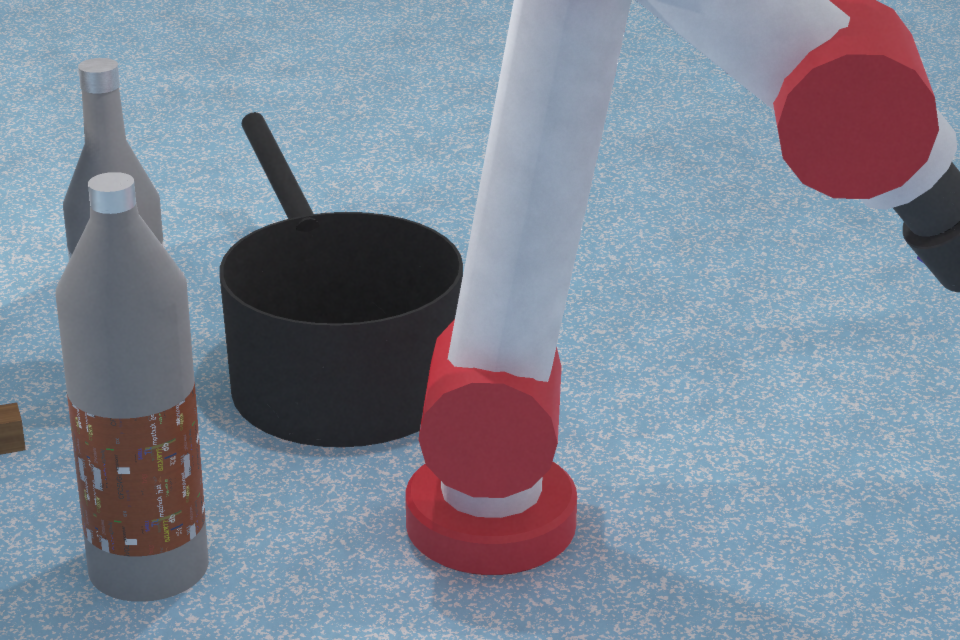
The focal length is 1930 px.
Of the two, the bottle at (132, 402) and the pot at (336, 285), the one nearest the camera is the bottle.
In this photo, of the point at (547, 354) and the point at (638, 283), the more distant one is the point at (638, 283).
In this image, the depth of the point at (222, 241) is roughly 1.88 m.
